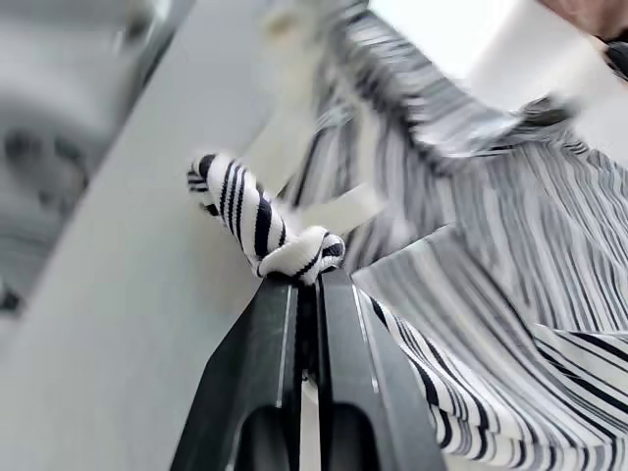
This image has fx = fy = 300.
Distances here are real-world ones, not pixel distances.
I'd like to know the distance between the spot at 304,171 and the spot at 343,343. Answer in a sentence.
My estimate is 4.7 inches.
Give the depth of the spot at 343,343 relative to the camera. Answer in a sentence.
It's about 2.4 inches away.
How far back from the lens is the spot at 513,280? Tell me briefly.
7.0 inches from the camera.
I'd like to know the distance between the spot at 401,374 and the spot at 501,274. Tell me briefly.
6.1 inches
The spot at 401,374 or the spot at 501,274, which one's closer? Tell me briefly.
The spot at 401,374, I think.
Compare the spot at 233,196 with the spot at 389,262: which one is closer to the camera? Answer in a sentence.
The closer one is the spot at 233,196.
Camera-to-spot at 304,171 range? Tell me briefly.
Roughly 6.3 inches.
